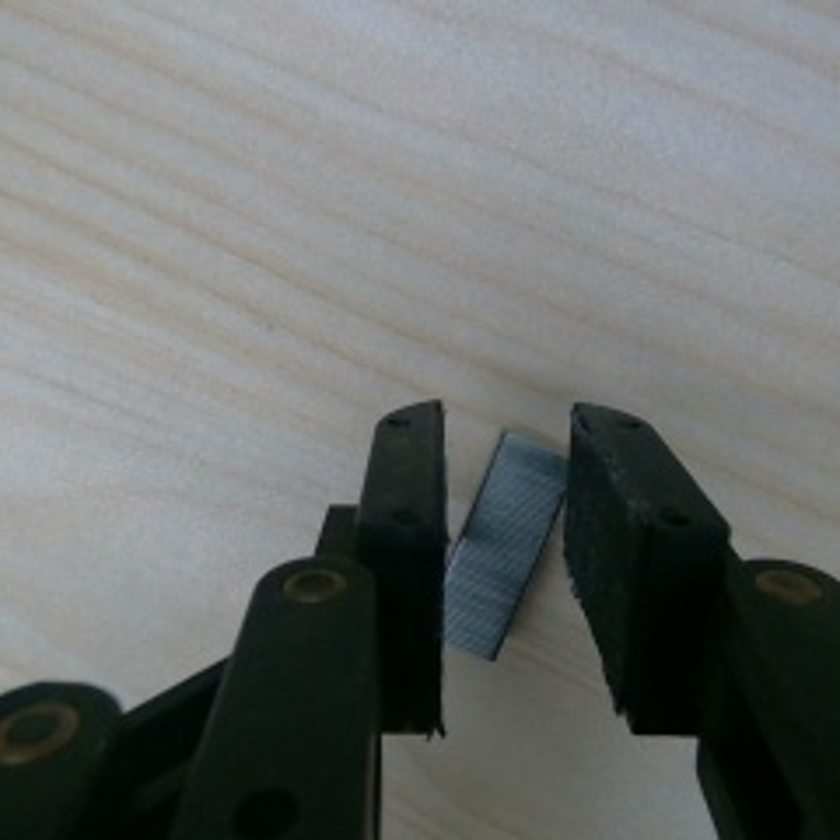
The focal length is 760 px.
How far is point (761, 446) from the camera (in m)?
0.12
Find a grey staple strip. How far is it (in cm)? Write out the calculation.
Pixel: (516, 509)
Edge pixels: (462, 530), (536, 561)
Size in the image = sqrt((536 - 462)^2 + (561 - 530)^2) = 80 px
Physical size ≈ 1.1 cm
Distance = focal length * physical size / size in the image = 760 * 1.1 / 80 = 10.5 cm
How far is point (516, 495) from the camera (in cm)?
10.3
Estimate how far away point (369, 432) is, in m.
0.13
